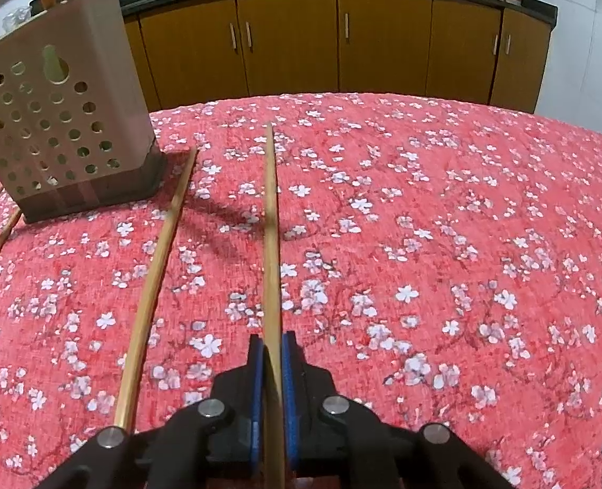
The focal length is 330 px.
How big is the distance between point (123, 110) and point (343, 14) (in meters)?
1.230

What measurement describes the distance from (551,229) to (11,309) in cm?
35.8

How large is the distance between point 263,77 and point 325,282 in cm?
126.9

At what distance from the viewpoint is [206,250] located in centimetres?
16.8

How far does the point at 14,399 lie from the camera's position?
10.1cm

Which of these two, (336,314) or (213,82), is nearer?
(336,314)

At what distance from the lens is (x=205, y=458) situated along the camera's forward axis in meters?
0.058

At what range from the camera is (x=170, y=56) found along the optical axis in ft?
3.467

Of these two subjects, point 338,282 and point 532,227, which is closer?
point 338,282

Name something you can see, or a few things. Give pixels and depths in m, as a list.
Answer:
- beige perforated utensil holder [56,131]: 0.152 m
- chopstick [271,237]: 0.170 m

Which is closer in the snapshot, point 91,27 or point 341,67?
point 91,27

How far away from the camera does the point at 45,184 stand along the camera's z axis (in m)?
0.178

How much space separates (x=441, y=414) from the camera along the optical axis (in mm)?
106

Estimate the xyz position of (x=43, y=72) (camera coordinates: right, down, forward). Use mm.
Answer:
(-141, -101, 121)

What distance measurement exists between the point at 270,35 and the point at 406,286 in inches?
49.29

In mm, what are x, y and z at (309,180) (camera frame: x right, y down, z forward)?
(6, -41, 208)

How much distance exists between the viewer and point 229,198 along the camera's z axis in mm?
198

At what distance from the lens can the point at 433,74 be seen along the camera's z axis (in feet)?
4.090
